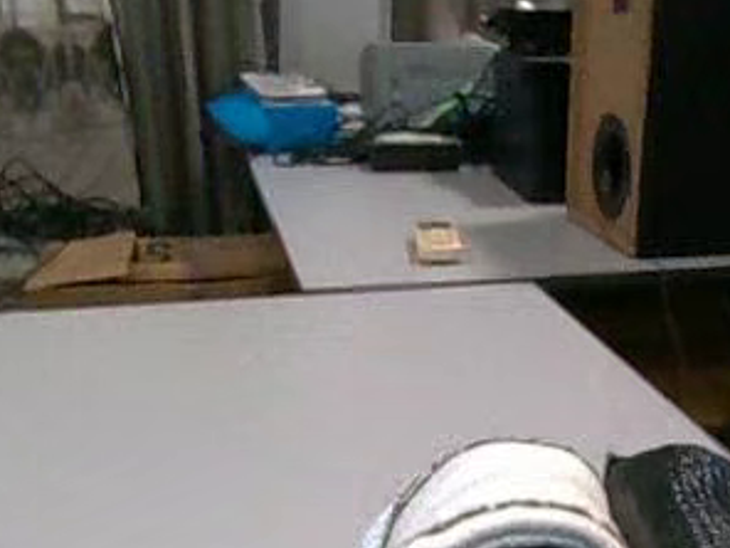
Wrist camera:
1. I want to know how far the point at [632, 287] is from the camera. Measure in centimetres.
About 99.3 centimetres
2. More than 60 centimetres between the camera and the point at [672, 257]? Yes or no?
Yes
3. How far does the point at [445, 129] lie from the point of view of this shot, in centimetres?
About 155.1 centimetres
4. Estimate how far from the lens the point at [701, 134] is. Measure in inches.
About 37.7 inches
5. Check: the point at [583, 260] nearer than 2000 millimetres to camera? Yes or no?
Yes
